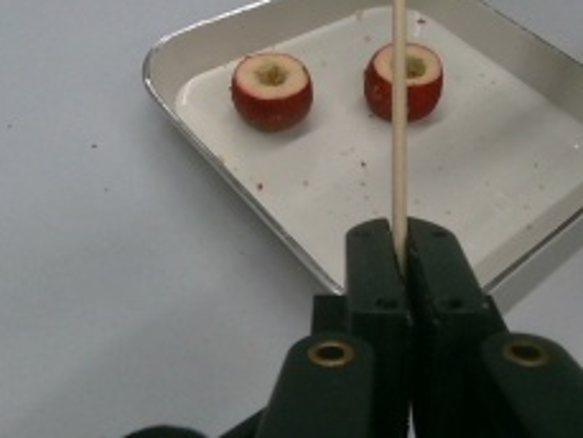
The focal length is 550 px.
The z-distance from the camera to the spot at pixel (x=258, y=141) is 0.205 meters.
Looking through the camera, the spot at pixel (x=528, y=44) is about 0.230 meters away.
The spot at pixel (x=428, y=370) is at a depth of 0.074 meters.
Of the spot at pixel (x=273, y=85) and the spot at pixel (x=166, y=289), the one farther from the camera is the spot at pixel (x=273, y=85).
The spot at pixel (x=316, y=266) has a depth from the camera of 0.151 meters.
